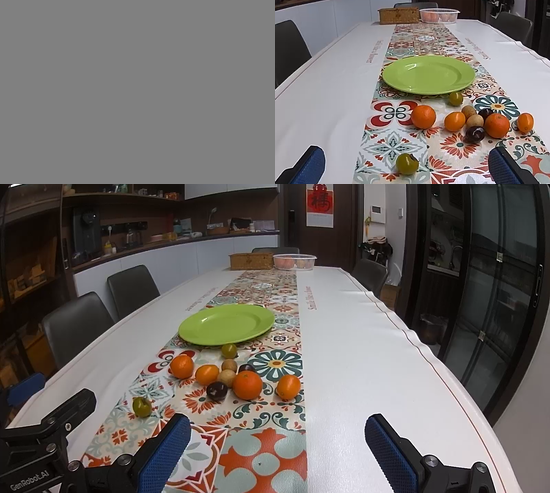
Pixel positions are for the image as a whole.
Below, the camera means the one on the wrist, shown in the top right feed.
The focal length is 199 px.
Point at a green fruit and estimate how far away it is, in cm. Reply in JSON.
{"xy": [407, 163], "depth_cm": 23.0}
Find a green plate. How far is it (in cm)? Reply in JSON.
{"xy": [429, 74], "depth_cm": 49.3}
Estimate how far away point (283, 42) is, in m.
1.031
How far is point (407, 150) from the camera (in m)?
0.278
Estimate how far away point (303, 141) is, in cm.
29.5
